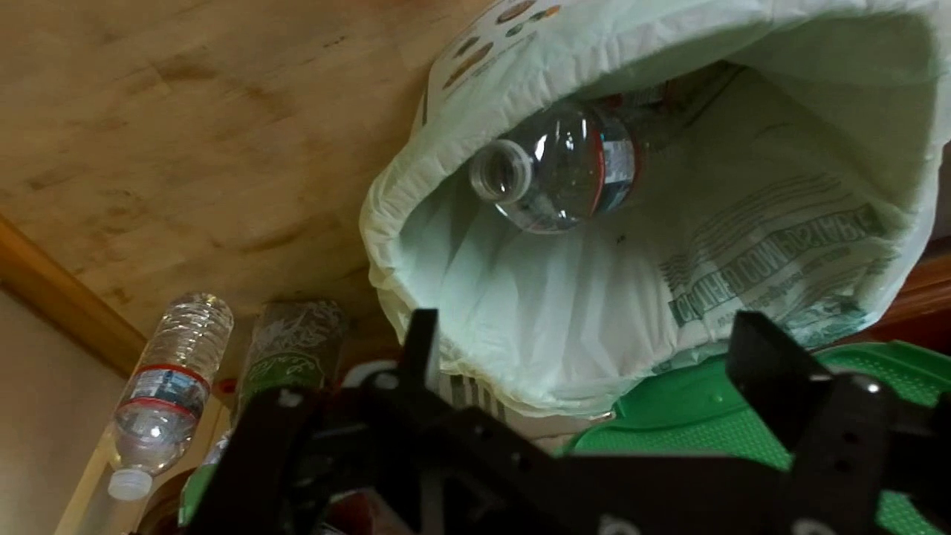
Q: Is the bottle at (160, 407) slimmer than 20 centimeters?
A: yes
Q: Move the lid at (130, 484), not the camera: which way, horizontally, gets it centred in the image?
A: right
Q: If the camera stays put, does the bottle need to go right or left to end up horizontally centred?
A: right
